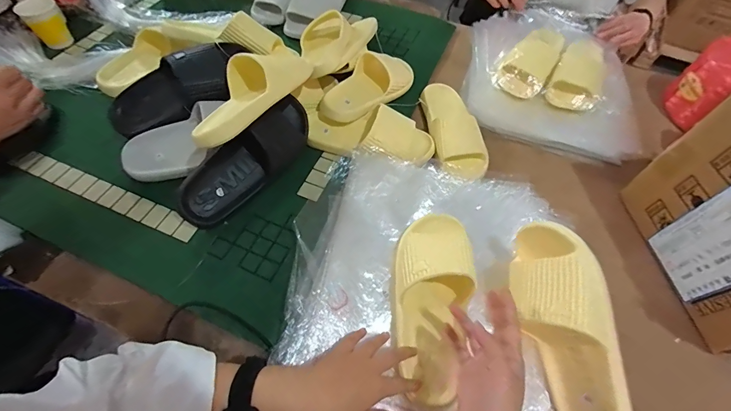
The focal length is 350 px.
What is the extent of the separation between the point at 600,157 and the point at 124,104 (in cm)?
87.3

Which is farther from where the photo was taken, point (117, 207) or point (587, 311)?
point (117, 207)

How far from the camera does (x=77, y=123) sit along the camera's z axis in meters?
0.648

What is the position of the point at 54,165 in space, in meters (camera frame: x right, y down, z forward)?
(-0.529, -0.068, 0.592)

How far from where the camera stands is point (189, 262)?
51.1cm

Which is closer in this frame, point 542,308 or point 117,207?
point 542,308

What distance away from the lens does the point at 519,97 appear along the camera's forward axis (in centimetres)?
71.1

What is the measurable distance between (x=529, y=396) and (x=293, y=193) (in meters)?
0.447

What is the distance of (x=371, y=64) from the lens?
2.264 feet

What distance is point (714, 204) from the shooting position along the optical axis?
472mm

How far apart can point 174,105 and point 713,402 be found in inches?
34.43

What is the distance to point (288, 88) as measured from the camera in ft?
1.765

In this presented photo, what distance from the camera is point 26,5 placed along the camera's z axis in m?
0.691

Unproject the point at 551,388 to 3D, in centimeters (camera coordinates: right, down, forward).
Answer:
(23.7, 23.3, 44.4)

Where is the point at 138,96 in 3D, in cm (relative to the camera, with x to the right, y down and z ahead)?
(-38.8, -18.8, 59.8)

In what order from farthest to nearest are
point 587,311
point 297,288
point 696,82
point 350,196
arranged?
point 696,82, point 350,196, point 297,288, point 587,311

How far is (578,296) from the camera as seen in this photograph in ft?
1.304

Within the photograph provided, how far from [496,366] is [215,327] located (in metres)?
0.361

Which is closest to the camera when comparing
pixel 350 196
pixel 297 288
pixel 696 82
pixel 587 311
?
pixel 587 311

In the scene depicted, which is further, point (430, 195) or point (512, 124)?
point (512, 124)

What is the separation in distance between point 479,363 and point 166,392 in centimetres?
30.3

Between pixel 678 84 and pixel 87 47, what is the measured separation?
1.264 m

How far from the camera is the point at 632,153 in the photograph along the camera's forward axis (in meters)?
0.658
